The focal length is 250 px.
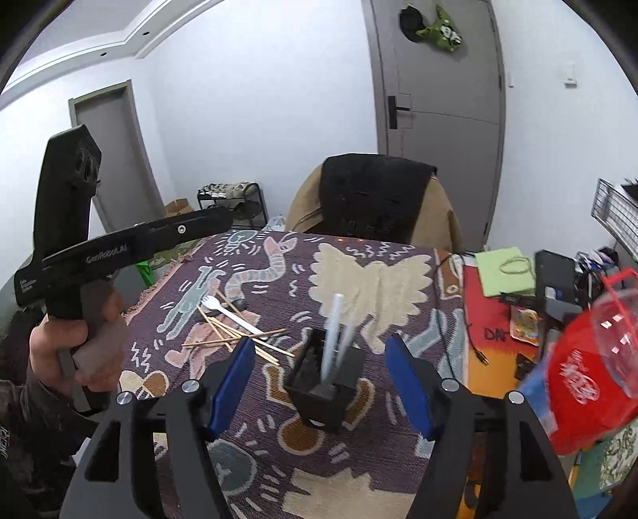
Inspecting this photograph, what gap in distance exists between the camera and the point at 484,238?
1557 mm

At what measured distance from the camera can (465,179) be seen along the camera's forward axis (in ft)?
4.472

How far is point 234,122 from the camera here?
1.653 metres

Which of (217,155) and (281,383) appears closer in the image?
(281,383)

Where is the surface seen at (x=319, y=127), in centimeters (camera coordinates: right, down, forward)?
(0.7, -102.5, 150.5)

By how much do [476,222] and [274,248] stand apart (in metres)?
1.595

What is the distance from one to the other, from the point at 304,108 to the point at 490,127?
1.275 meters

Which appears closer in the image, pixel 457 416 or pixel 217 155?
pixel 457 416

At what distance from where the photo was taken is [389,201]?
1.888 feet

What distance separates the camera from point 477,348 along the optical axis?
1.042 feet

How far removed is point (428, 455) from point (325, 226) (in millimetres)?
605

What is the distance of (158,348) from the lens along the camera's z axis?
0.382m

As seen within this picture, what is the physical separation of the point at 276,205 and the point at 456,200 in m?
1.465

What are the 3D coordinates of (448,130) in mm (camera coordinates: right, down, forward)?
(832, -913, 1210)

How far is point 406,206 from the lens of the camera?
1.841ft

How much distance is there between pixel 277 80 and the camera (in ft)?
4.401

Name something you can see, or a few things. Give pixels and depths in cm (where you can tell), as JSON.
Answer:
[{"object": "white plastic fork", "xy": [229, 313], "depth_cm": 42.6}, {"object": "chair", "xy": [375, 195], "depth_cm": 59.0}, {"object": "black utensil holder", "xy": [325, 393], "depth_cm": 19.2}, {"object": "red lidded container", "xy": [586, 371]}, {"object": "patterned cloth", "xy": [379, 279], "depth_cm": 46.8}, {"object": "green paper bag", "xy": [507, 269], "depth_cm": 40.4}]

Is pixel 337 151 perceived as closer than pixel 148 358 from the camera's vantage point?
No
